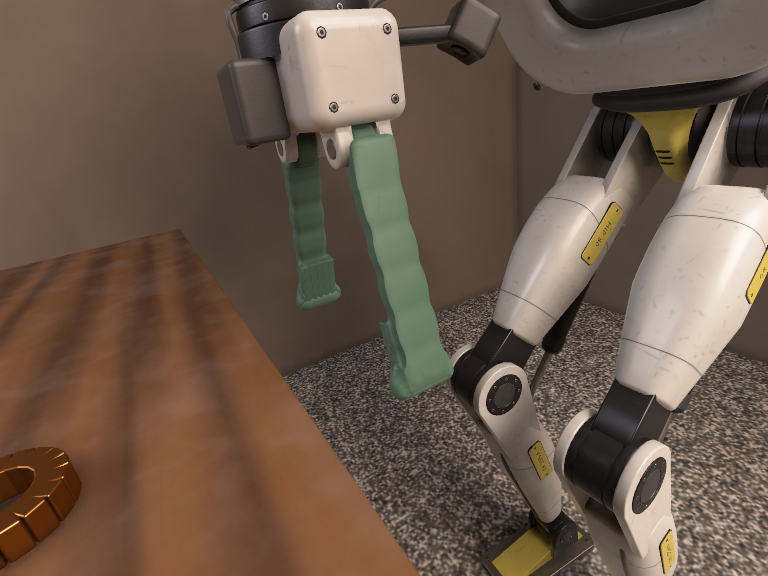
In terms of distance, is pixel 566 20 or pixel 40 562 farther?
pixel 566 20

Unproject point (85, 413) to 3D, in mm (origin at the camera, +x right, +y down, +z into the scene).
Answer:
(-161, 68, 231)

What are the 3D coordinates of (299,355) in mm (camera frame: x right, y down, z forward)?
(-332, 265, 1682)

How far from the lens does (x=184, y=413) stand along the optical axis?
0.219 meters

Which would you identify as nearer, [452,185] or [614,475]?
[614,475]

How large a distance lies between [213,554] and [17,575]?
0.226 feet

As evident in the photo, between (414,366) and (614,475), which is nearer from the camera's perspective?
(414,366)

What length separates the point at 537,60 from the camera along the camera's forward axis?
0.567 m

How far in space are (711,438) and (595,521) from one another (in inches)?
32.47

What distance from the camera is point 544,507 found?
30.96 inches

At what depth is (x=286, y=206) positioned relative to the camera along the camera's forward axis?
4.898 feet

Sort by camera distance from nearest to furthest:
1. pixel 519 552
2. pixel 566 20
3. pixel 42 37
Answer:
pixel 566 20, pixel 519 552, pixel 42 37

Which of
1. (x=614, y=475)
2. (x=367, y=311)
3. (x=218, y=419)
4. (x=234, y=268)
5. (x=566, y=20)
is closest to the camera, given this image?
(x=218, y=419)

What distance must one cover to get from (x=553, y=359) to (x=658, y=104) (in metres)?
1.161

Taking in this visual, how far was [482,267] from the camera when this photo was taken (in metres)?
2.055

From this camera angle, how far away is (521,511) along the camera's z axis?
1003 mm

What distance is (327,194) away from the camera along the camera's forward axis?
155.7 centimetres

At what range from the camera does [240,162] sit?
1378 millimetres

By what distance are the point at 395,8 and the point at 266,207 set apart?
32.64 inches

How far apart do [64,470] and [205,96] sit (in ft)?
4.407

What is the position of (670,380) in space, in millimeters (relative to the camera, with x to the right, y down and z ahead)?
(305, 99, 456)

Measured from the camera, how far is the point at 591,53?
508 millimetres

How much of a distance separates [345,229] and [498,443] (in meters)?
1.105
